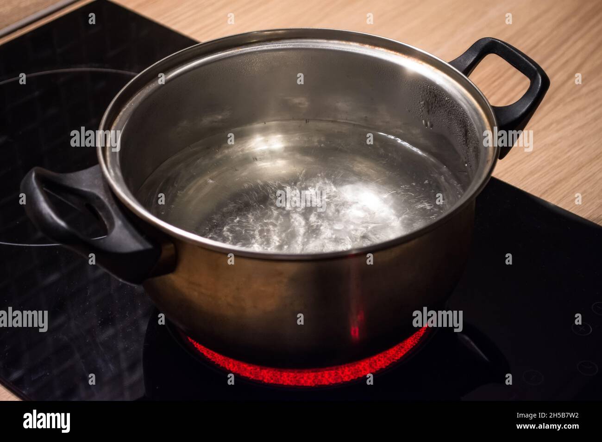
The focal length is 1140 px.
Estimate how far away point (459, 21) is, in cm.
92.5
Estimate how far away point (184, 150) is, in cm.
73.1
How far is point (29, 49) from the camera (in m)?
0.918
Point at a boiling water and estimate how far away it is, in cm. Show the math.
Position in the image: (291, 173)
Opposite edges: (139, 190), (459, 187)
Size in pixels = √((459 - 139)² + (190 - 187)²) = 320 px
Actual size ≈ 20.2 cm
Depth = focal length · actual size / size in pixels = 1140 · 20.2 / 320 = 72.0 cm
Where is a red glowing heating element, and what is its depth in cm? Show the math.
Position in the image: (313, 373)
Opposite edges: (196, 348), (414, 346)
Size in pixels = √((414 - 196)² + (348 - 346)²) = 218 px
Actual size ≈ 12.3 cm
Depth = focal length · actual size / size in pixels = 1140 · 12.3 / 218 = 64.3 cm
